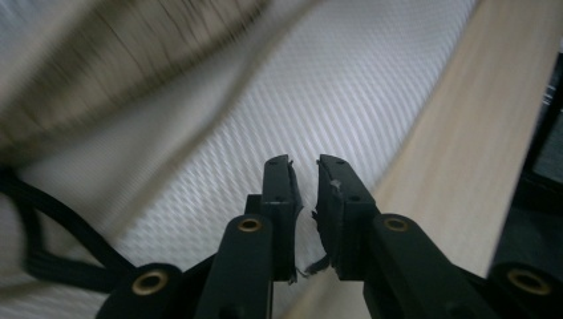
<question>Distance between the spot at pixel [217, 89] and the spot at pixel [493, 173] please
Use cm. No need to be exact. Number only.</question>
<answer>14</answer>
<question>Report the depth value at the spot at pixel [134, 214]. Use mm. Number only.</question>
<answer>120</answer>
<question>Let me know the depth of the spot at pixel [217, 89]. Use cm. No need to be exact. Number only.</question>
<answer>14</answer>
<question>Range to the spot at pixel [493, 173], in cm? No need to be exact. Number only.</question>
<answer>13</answer>
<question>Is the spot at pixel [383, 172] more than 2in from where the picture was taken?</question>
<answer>Yes</answer>
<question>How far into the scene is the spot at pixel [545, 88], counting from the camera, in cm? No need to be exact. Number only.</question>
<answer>15</answer>
